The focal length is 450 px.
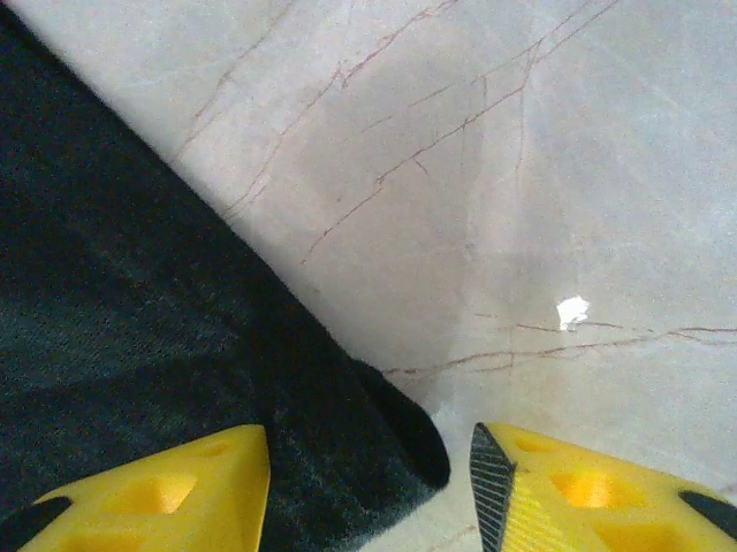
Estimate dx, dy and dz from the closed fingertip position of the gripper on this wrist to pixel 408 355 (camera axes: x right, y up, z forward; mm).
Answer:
(8, 19, 1)

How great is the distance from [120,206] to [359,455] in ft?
0.230

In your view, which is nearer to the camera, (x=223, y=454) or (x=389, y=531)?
(x=223, y=454)

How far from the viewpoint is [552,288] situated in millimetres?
87

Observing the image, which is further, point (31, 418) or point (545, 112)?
point (31, 418)

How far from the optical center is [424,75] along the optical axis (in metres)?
0.077

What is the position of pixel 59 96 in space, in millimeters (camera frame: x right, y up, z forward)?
(-55, 33, 81)

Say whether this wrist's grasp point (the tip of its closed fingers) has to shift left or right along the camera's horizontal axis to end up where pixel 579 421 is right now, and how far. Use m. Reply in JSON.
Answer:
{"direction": "right", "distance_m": 0.044}

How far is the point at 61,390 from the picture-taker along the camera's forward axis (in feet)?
0.323

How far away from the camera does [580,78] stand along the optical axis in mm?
75

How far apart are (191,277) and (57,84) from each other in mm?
42

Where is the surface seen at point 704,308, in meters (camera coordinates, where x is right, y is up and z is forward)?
(0.065, -0.006, 0.086)

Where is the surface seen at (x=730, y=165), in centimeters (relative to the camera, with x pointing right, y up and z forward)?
(6.4, 2.0, 7.8)

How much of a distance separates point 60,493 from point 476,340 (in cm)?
7.4

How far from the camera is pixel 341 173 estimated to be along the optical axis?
8.3 centimetres

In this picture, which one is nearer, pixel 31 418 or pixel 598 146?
pixel 598 146

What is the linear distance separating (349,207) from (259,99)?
25 mm

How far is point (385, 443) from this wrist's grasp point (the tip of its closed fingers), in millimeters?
4

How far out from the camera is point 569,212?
8.2cm

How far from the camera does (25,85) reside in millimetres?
81

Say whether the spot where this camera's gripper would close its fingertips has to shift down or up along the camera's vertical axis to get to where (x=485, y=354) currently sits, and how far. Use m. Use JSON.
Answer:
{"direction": "up", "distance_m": 0.019}

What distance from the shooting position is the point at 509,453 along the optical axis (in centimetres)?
7.4

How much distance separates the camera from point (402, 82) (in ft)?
0.254

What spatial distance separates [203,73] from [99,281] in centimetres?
4.6
